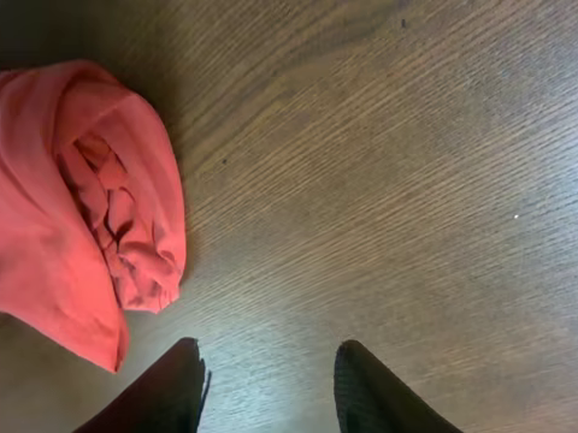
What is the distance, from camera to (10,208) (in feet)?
0.65

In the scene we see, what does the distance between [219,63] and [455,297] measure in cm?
17.2

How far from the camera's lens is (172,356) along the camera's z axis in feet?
0.26

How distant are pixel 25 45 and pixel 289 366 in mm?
252

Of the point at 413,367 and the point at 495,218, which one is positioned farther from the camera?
the point at 413,367

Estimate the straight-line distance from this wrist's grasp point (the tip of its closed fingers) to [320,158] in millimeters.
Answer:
123

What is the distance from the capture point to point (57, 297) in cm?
22.5

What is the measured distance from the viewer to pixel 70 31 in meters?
0.20

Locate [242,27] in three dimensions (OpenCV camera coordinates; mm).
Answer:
(-22, -89, 181)

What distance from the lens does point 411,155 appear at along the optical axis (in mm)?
187

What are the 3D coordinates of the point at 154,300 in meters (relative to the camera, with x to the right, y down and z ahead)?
(-0.087, 0.054, 0.247)

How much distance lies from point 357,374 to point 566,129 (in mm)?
153

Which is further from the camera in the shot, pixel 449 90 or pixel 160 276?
pixel 160 276

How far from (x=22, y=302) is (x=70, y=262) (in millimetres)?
52

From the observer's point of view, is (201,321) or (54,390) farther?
(54,390)

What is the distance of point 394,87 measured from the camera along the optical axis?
0.18 m

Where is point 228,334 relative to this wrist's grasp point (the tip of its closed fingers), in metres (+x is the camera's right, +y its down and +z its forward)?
(-0.036, 0.046, 0.168)

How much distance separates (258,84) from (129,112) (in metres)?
0.06

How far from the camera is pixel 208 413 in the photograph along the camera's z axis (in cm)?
30.3

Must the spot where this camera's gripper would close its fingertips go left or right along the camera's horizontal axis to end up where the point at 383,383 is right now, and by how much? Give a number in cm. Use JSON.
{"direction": "right", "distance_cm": 2.2}

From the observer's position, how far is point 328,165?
199mm

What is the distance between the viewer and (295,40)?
0.584 ft

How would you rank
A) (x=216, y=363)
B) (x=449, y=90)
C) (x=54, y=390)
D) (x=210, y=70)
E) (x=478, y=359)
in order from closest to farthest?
(x=449, y=90) < (x=210, y=70) < (x=478, y=359) < (x=216, y=363) < (x=54, y=390)

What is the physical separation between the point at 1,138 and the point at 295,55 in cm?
14.2

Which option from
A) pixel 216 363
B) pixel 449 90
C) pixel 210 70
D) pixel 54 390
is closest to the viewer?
pixel 449 90

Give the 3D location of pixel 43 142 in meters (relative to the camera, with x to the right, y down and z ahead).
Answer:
(-0.112, -0.034, 0.171)

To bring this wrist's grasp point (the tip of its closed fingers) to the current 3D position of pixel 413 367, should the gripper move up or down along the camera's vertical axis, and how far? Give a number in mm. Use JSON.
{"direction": "down", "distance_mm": 55}
